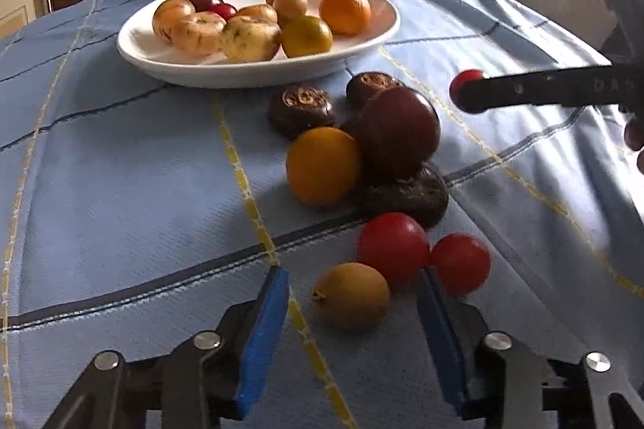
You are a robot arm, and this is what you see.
What gripper opening do I need for the brown round fruit @ [398, 127]? Report lengths in cm. Answer in JSON. -> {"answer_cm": 3.8}
Between the brown round fruit @ [398, 127] and the white plate @ [207, 76], how far is it? Report lengths in cm. Answer in JSON. -> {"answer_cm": 12.7}
Distance of the brown round fruit @ [398, 127] from the lens? Report lengths in cm. Answer in JSON. -> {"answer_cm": 15.2}
